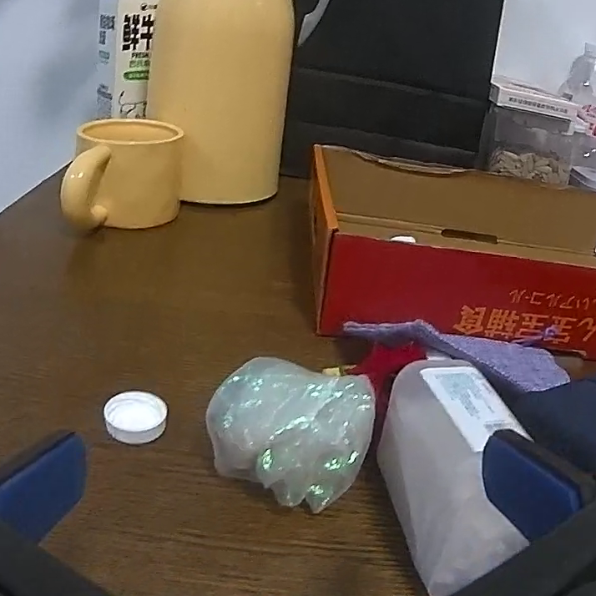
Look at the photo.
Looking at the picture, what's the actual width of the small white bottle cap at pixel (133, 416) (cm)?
About 3.0 cm

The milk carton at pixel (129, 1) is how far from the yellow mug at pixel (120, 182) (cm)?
About 23.2 cm

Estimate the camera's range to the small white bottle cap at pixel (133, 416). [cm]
About 28.5 cm

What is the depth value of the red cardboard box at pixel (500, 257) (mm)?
About 362 mm

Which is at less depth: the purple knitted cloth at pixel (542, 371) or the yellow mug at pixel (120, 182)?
The purple knitted cloth

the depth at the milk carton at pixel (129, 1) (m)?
About 0.590 m

